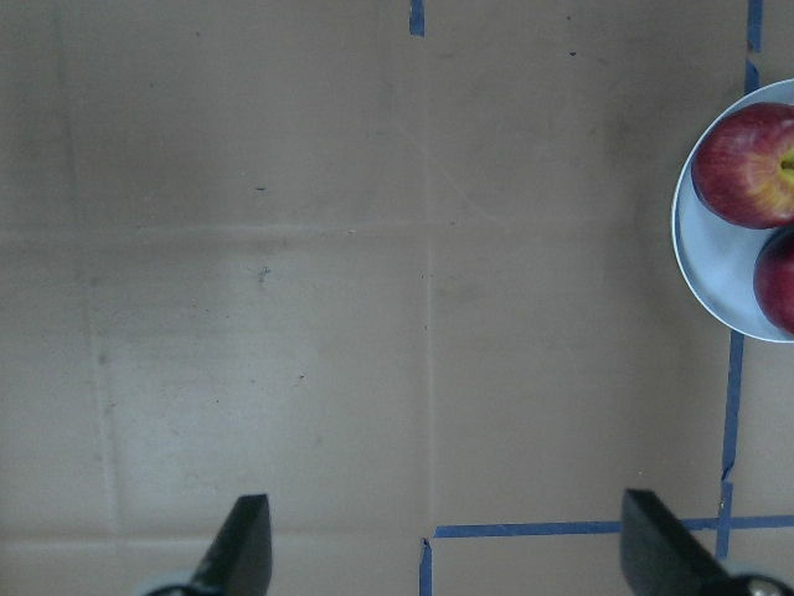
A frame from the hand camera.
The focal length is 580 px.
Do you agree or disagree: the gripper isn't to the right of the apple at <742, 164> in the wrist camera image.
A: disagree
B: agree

B

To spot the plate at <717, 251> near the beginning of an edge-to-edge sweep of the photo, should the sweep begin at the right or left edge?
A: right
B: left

A

